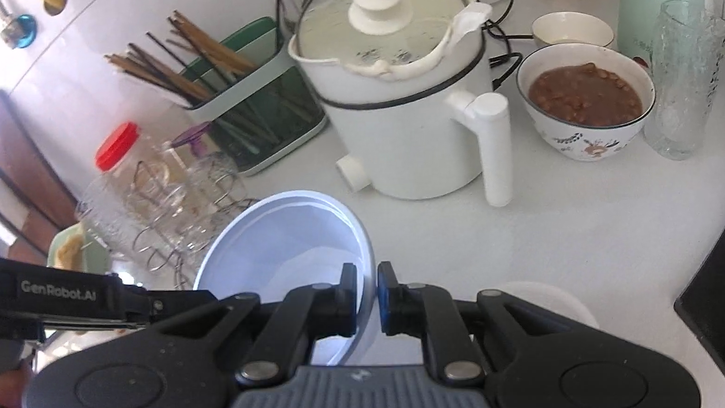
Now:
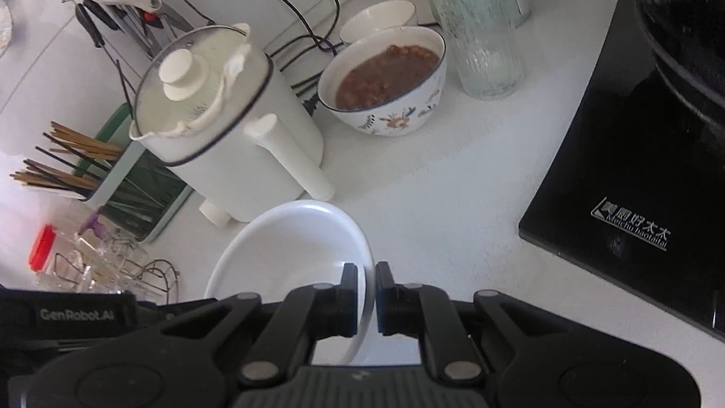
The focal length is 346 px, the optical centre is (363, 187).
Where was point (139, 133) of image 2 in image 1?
[300, 54]
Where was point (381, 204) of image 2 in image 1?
[554, 229]
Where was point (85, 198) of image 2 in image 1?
[191, 107]
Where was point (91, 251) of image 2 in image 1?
[178, 168]
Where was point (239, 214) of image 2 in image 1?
[382, 184]
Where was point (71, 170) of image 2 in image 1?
[182, 71]
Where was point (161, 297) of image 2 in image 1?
[250, 244]
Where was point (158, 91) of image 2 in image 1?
[338, 14]
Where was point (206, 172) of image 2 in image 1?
[375, 127]
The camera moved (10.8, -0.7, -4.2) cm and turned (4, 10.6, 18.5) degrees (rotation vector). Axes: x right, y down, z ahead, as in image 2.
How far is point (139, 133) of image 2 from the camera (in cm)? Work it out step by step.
Same point in image 1: (300, 54)
Lens distortion: too large to triangulate
Depth by eye ≈ 31.6 cm
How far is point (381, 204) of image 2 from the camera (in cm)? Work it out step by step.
Same point in image 1: (554, 229)
Lens distortion: too large to triangulate
Depth by eye ≈ 34.6 cm
